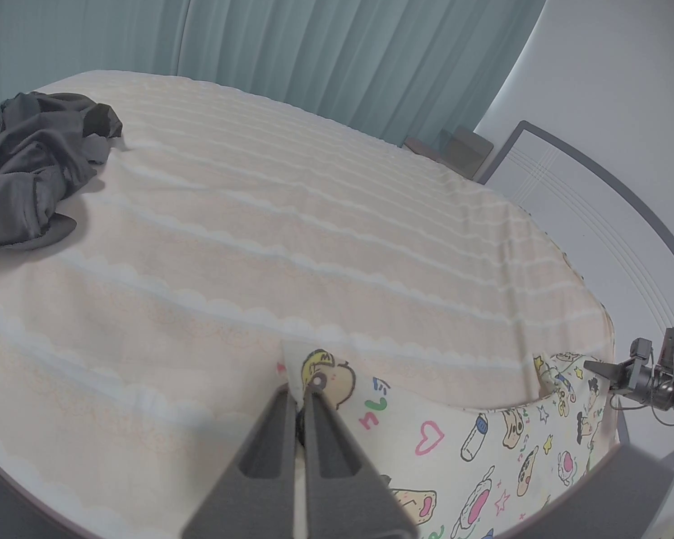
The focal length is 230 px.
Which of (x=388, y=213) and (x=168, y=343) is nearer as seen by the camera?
(x=168, y=343)

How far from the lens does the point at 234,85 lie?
2.948 feet

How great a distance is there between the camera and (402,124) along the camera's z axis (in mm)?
1237

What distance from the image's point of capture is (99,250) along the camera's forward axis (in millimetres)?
133

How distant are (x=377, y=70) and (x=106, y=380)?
1452 millimetres

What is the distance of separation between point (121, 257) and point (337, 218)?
0.833 ft

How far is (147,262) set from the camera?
0.497 ft

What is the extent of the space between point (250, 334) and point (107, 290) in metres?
0.114

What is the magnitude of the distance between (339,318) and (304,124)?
0.640 metres

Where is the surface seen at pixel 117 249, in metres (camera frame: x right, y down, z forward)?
(-0.181, -0.016, 0.143)

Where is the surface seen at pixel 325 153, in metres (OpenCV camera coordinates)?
(-0.021, -0.258, 0.492)

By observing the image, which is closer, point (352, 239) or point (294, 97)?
point (352, 239)

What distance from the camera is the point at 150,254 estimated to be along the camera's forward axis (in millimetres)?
157

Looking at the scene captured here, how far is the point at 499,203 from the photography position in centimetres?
63.7

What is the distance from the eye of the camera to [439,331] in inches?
9.91

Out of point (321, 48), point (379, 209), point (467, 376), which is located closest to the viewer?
point (467, 376)

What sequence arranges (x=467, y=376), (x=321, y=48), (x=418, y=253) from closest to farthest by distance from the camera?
1. (x=467, y=376)
2. (x=418, y=253)
3. (x=321, y=48)

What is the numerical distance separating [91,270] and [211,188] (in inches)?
6.48

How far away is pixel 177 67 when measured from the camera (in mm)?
738

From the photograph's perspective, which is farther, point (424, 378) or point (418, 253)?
point (418, 253)

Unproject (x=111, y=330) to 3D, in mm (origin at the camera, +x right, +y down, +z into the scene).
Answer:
(-145, 42, 108)

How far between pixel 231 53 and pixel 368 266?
1.247m

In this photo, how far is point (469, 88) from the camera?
1.086 meters
